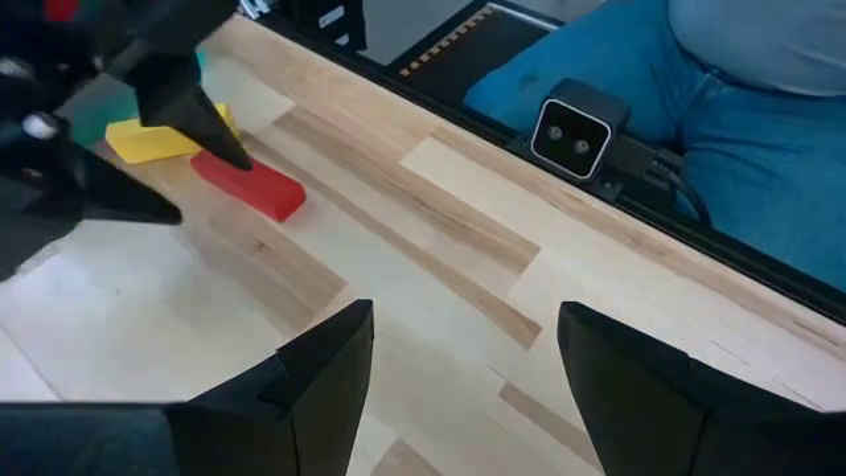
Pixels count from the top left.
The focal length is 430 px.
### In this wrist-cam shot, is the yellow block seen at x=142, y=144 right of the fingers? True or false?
False.

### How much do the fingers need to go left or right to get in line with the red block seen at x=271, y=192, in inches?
4.1 in left.

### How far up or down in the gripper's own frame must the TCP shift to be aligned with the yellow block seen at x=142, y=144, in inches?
0.8 in up.

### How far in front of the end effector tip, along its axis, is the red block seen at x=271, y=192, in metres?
0.157 m.

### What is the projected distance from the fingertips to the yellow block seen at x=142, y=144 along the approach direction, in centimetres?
19.0 cm.

